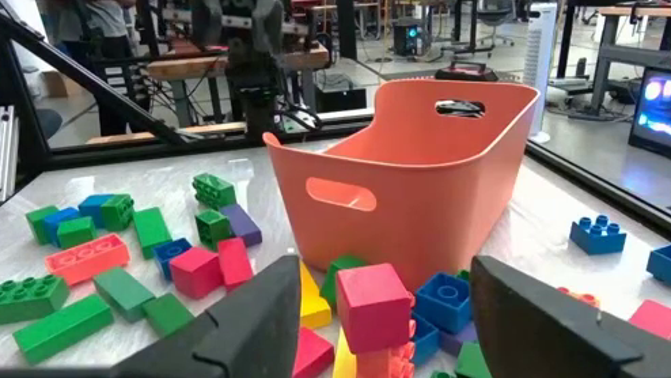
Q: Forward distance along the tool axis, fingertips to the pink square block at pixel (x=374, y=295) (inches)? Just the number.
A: 3.4
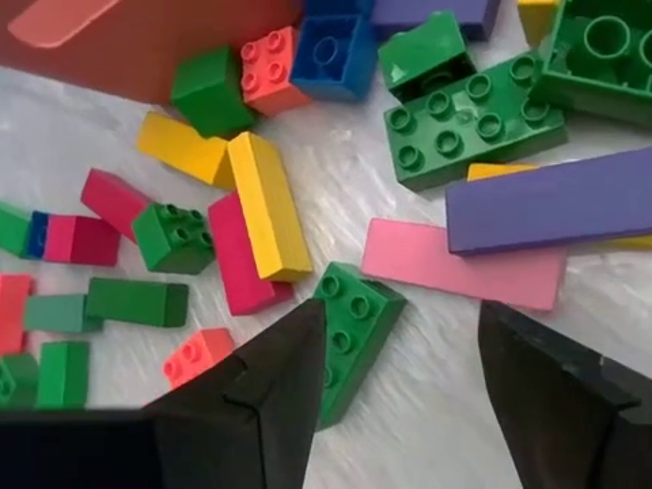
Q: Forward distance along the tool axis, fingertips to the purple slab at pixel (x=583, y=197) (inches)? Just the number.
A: 1.4
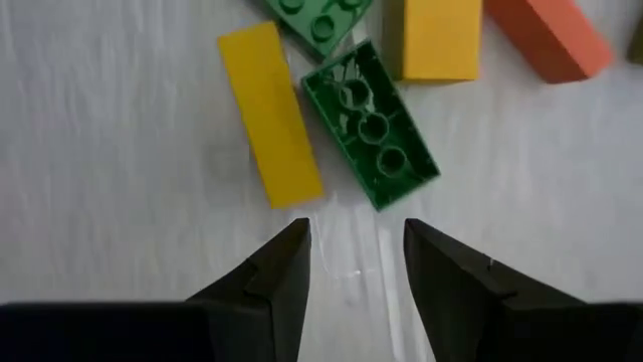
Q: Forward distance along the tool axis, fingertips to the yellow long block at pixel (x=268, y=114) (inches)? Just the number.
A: 1.7
